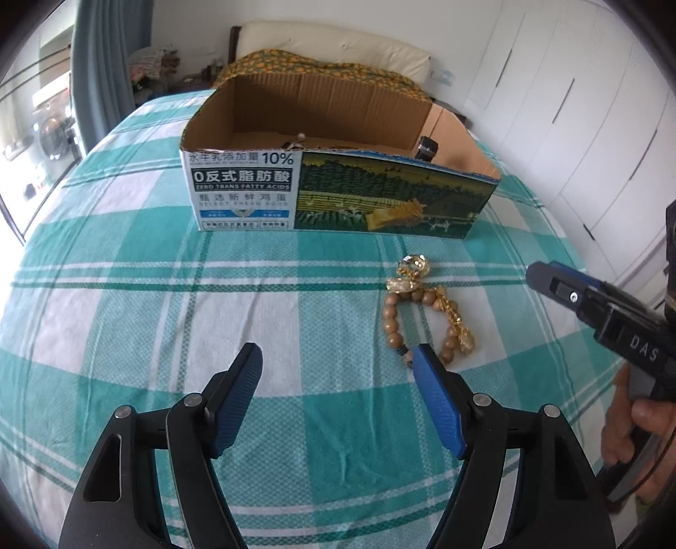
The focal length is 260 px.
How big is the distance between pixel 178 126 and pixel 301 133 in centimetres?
22.4

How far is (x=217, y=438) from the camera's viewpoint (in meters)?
0.061

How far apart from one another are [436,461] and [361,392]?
0.073m

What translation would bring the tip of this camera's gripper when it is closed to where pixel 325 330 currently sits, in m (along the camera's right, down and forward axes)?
(-0.007, 0.000, 0.046)

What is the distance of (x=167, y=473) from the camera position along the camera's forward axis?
0.098 meters

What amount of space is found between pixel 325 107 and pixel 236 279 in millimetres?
270

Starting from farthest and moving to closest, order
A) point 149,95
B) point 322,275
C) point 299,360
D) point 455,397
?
point 149,95 > point 322,275 > point 299,360 > point 455,397

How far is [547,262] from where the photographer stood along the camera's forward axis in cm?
28.7

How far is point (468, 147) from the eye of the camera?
25.5 centimetres

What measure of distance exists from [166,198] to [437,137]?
351 millimetres

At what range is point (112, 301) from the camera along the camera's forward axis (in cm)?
15.0

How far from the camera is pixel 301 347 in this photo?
16.6 centimetres

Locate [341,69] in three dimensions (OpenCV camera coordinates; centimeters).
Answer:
(4.1, -162.8, 153.4)

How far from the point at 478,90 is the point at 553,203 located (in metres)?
1.481

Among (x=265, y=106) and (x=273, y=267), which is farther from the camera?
(x=265, y=106)

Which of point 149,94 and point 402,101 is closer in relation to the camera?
point 402,101

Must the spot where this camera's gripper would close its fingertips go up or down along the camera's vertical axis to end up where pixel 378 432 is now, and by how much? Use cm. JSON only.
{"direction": "down", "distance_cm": 6.0}

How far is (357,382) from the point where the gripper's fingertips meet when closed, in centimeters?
4.4

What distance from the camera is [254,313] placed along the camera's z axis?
0.569 ft

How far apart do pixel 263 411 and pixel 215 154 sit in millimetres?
169

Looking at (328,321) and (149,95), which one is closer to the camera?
(328,321)

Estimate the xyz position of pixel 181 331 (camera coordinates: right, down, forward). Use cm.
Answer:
(-10.5, 3.5, 15.4)

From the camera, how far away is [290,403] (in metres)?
0.143

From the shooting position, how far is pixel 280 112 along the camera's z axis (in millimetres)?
299

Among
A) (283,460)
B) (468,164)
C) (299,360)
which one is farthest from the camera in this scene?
(468,164)

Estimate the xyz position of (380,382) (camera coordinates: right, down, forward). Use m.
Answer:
(0.030, 0.068, 0.161)

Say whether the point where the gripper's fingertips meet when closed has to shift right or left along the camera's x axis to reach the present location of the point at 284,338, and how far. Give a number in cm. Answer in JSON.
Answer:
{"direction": "left", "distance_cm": 3.3}
